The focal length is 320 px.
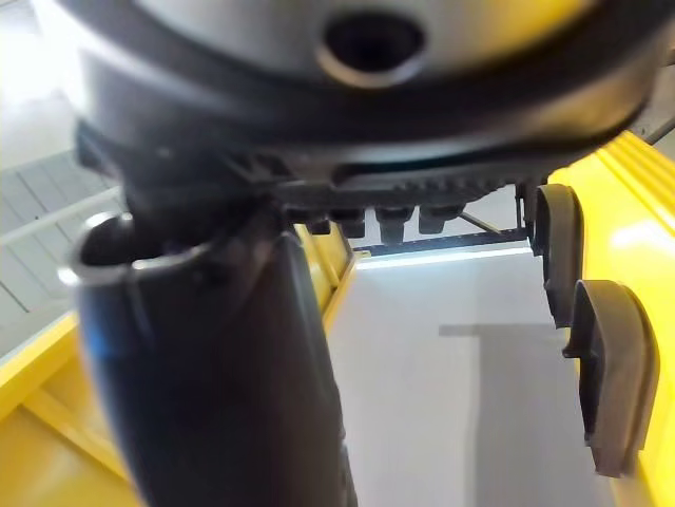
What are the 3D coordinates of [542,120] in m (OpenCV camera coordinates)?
(0.038, -0.026, 0.061)

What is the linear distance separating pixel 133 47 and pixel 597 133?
0.297 ft

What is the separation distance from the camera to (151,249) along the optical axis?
0.213ft

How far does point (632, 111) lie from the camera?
67 millimetres

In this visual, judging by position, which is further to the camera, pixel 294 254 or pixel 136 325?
pixel 294 254

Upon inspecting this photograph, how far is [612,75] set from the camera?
0.057 m

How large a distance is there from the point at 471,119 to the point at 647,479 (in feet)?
0.653

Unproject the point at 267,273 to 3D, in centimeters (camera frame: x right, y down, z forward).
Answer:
(-1.5, 0.3, 6.2)

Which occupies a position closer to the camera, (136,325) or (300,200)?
(136,325)

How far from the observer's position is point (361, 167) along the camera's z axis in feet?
0.211

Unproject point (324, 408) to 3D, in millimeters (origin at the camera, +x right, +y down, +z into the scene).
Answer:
(-5, 34, 72)

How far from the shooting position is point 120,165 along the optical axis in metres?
0.060

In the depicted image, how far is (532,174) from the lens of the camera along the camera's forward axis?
7.1cm

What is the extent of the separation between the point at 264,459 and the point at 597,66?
0.095 meters

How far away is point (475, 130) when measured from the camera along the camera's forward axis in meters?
0.061

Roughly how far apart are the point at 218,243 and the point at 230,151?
1.8 centimetres

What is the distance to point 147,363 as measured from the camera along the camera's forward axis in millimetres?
52

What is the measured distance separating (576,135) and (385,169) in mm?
40

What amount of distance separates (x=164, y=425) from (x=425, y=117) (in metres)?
0.072

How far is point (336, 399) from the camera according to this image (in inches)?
3.06
